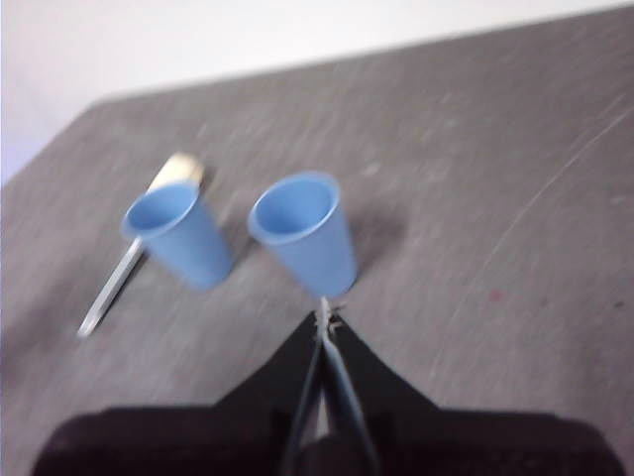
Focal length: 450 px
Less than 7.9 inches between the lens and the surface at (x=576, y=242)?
No.
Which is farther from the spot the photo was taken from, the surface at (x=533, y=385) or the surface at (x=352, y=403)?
The surface at (x=533, y=385).
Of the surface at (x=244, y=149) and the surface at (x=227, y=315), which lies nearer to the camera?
The surface at (x=227, y=315).
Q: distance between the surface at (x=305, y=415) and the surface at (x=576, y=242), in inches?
15.0 inches.
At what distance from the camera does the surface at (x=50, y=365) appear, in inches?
19.9 inches.
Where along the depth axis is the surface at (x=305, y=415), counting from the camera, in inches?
3.8 inches.
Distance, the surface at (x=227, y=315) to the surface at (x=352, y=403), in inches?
16.1 inches.
